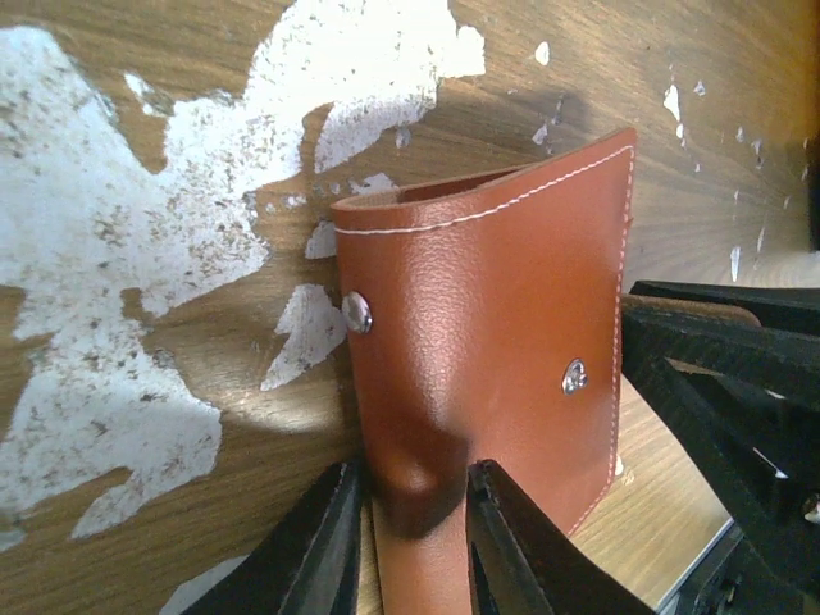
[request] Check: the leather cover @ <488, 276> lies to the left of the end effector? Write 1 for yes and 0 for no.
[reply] 0
